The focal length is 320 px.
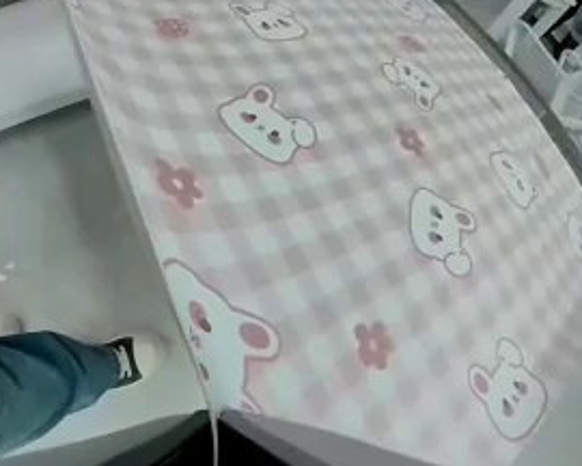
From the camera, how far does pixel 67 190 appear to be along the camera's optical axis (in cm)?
81.7

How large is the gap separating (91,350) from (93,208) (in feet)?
1.423

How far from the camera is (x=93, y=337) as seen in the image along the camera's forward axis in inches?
27.59

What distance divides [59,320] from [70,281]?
4.27 inches

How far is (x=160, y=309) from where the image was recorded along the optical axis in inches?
31.16

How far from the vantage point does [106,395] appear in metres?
0.658

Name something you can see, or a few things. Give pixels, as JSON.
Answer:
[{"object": "tablecloth", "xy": [358, 188]}]

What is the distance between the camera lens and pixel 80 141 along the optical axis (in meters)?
0.890

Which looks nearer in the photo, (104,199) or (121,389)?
(121,389)

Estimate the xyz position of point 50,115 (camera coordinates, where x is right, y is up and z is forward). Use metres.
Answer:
(-0.786, 0.415, 0.885)

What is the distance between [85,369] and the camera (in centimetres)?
52.4

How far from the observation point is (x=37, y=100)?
0.708 m

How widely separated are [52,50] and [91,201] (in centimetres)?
51.1

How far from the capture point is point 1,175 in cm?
75.4

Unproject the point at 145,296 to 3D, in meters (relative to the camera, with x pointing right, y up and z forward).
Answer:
(-0.379, -0.167, 0.789)

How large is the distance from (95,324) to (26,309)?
197 millimetres
